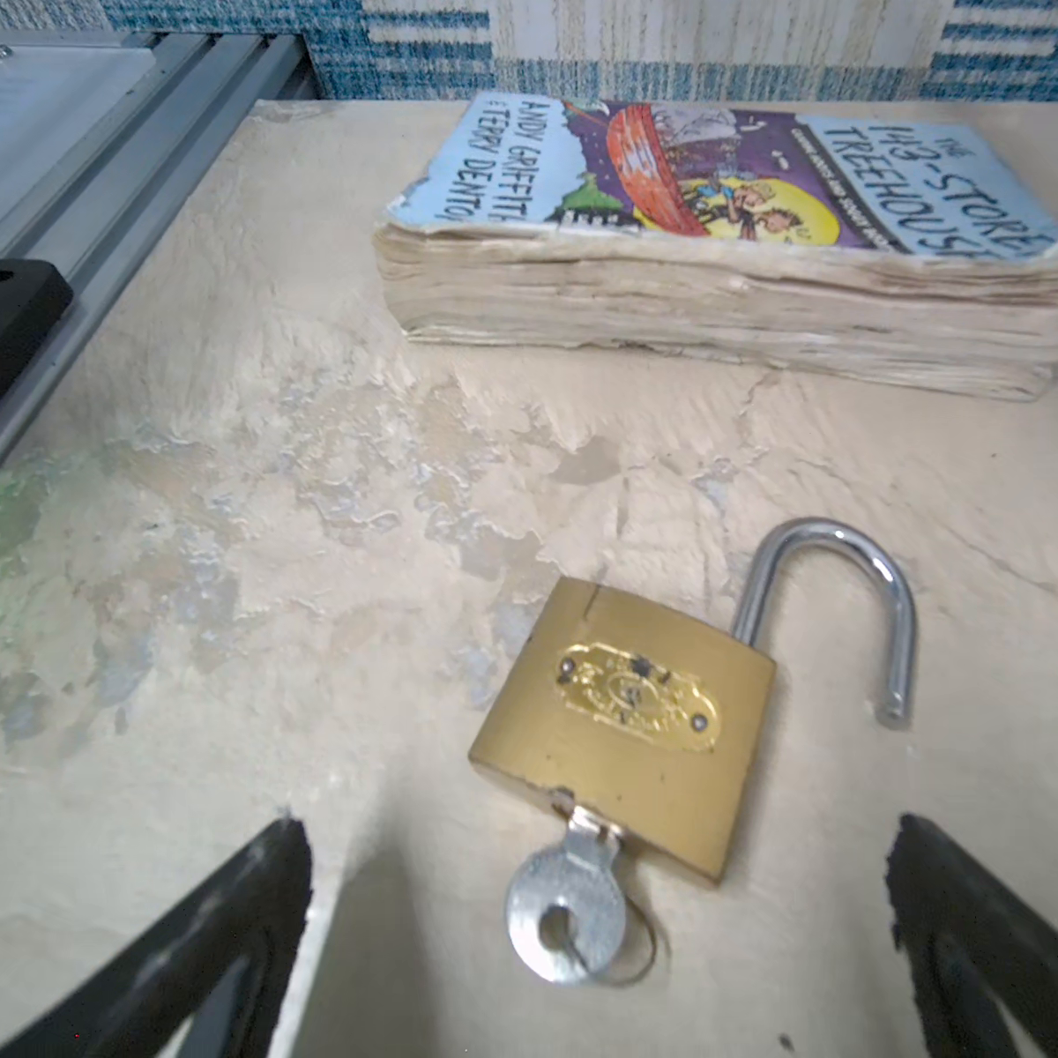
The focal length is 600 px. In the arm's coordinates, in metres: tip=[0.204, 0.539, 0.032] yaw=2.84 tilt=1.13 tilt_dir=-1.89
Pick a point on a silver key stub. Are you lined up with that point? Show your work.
Silver key stub: at (566, 905)
Where the gripper would land if lowered straight down: (592, 876)
Gap right in the picture ≈ -0.004 m
Gap up in the picture ≈ -0.004 m
Picture right, in the arm's axes = (cos(yaw), sin(yaw)) = (cos(2.84), sin(2.84)) = (-0.955, 0.297)
Picture up, in the arm's axes = (-sin(yaw), cos(yaw)) = (-0.297, -0.955)
Move = gap right × picture right + gap up × picture up = -0.004 × (-0.955, 0.297) + (-0.004) × (-0.297, -0.955) = (0.005, 0.003) m
Goal = tip + move = (0.204, 0.539) + (0.005, 0.003) = (0.209, 0.542) m
Distance to move = √(0.005² + 0.003²) = 0.006 m
Lined up (within 0.02 m)? 0.006 < 0.02, so yes
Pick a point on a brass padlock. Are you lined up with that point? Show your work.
Brass padlock: at (624, 721)
Where the gripper would land if lowered straight down: (592, 876)
Gap right in the picture ≈ 0.005 m
Gap up in the picture ≈ 0.020 m
Picture right, in the arm's axes = (cos(yaw), sin(yaw)) = (cos(2.84), sin(2.84)) = (-0.955, 0.297)
Picture up, in the arm's axes = (-sin(yaw), cos(yaw)) = (-0.297, -0.955)
Move = gap right × picture right + gap up × picture up = 0.005 × (-0.955, 0.297) + 0.020 × (-0.297, -0.955) = (-0.011, -0.018) m
Goal = tip + move = (0.204, 0.539) + (-0.011, -0.018) = (0.193, 0.521) m
Distance to move = √((-0.011)² + (-0.018)²) = 0.021 m
Lined up (within 0.02 m)? 0.021 ≥ 0.02, so no
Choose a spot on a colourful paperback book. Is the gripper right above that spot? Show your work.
Colourful paperback book: at (695, 170)
Where the gripper would land if lowered straight down: (592, 876)
Gap right in the picture ≈ 0.034 m
Gap up in the picture ≈ 0.192 m
Picture right, in the arm's axes = (cos(yaw), sin(yaw)) = (cos(2.84), sin(2.84)) = (-0.955, 0.297)
Picture up, in the arm's axes = (-sin(yaw), cos(yaw)) = (-0.297, -0.955)
Move = gap right × picture right + gap up × picture up = 0.034 × (-0.955, 0.297) + 0.192 × (-0.297, -0.955) = (-0.089, -0.173) m
Goal = tip + move = (0.204, 0.539) + (-0.089, -0.173) = (0.115, 0.366) m
Distance to move = √((-0.089)² + (-0.173)²) = 0.195 m
Lined up (within 0.02 m)? 0.195 ≥ 0.02, so no
